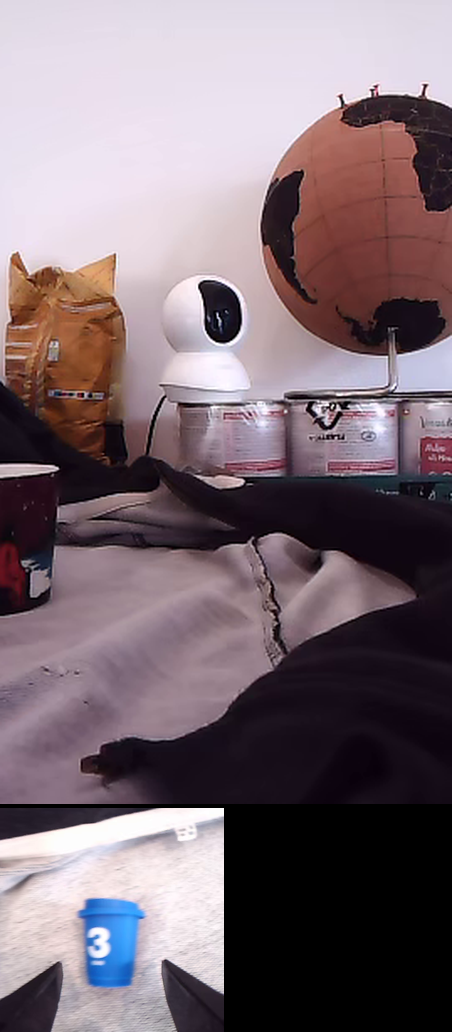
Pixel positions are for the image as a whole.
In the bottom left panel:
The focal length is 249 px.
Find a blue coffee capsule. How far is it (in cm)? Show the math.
Location: (110, 942)
Edge pixels: (112, 899), (112, 987)
Size in the image = 987 - 899 = 88 px
Physical size ~ 4.6 cm
Distance = focal length * physical size / size in the image = 249 * 4.6 / 88 = 13.0 cm
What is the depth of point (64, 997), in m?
0.145
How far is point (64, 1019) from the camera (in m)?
0.142
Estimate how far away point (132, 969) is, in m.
0.138
